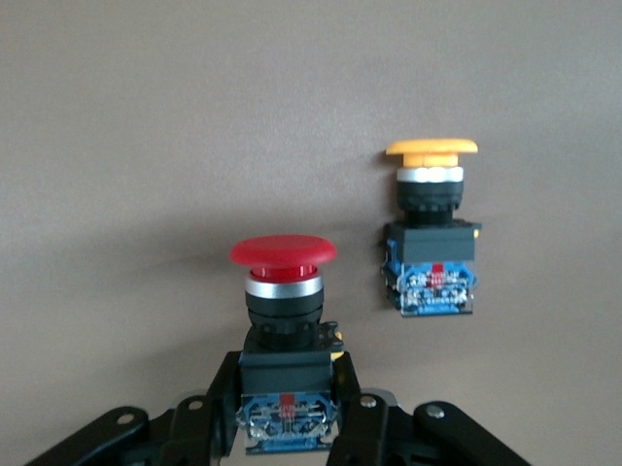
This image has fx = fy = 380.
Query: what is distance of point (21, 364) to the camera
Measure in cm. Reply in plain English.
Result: Point (21, 364) sits about 18 cm away.
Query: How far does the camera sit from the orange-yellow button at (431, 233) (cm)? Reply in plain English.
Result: Around 16 cm.
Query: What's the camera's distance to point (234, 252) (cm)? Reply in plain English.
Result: Approximately 13 cm.
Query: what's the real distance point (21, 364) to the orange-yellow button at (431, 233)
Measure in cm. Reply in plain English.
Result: approx 20 cm
